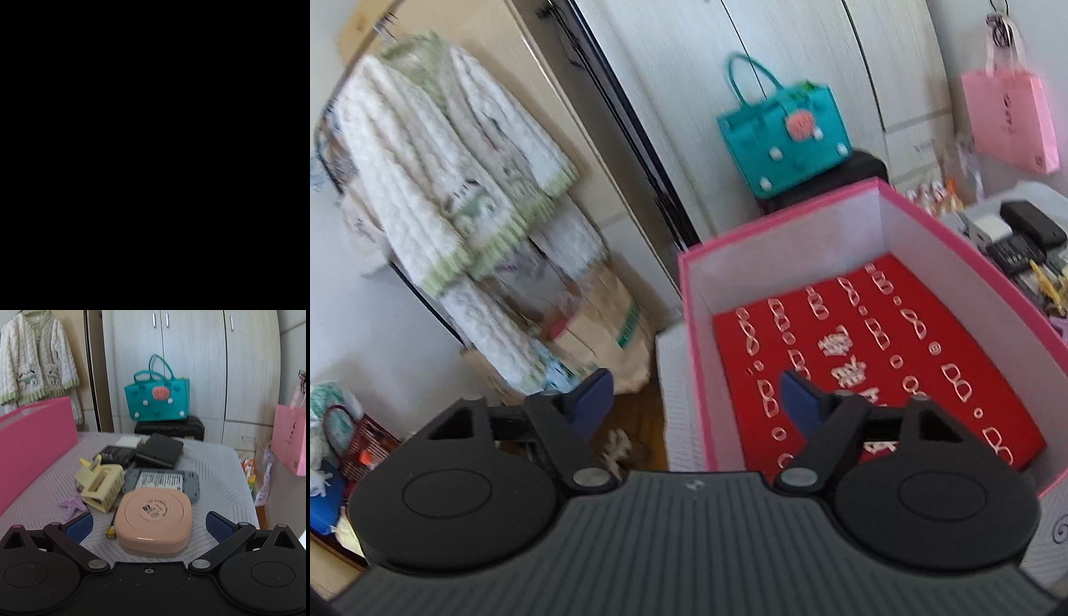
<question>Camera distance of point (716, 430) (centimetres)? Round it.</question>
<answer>It's roughly 19 cm from the lens.</answer>
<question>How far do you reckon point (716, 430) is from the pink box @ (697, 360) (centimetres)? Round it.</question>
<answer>5 cm</answer>
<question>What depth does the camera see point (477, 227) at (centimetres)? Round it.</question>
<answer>About 66 cm.</answer>
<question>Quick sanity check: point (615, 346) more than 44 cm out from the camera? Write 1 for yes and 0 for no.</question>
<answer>1</answer>
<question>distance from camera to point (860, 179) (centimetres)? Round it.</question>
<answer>Depth: 80 cm.</answer>
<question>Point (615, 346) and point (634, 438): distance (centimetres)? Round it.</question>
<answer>They're about 35 cm apart.</answer>
